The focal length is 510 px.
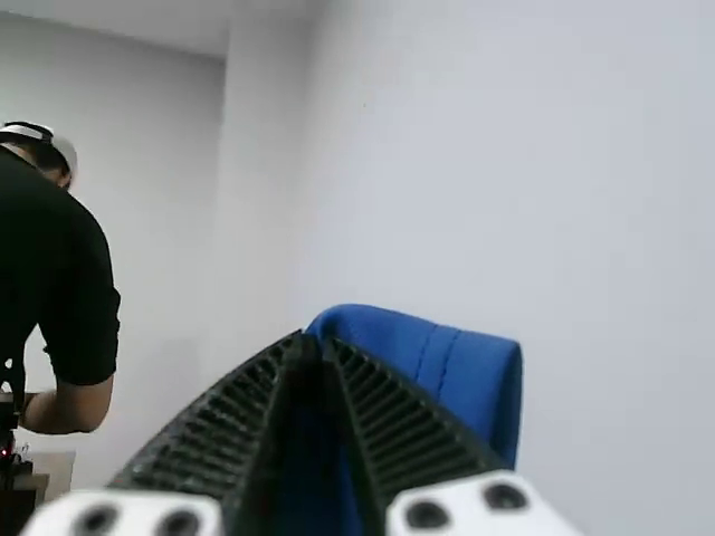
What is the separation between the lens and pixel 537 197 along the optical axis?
1.953 feet

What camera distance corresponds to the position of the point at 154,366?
158.9 cm

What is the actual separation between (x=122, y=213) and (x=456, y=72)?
1.241 m

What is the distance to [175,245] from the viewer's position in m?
1.667

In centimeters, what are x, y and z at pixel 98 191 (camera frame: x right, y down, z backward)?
(-80.0, -22.4, -162.0)

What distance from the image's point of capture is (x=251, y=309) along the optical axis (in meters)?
1.427

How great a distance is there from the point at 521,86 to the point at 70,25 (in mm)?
1560

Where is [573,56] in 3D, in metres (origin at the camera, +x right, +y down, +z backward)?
(0.253, -0.233, -0.579)

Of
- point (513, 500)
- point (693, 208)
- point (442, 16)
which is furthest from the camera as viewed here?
point (442, 16)

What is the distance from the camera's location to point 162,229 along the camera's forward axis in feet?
5.461

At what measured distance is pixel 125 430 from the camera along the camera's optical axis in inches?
60.53

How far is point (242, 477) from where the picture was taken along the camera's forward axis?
8.4 cm

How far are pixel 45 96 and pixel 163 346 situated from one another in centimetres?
87.3

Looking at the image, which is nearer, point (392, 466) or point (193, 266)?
point (392, 466)

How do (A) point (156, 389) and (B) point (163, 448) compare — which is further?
(A) point (156, 389)

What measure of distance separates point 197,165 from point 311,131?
0.574 meters

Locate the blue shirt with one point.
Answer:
(447, 363)

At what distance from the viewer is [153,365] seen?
1588mm
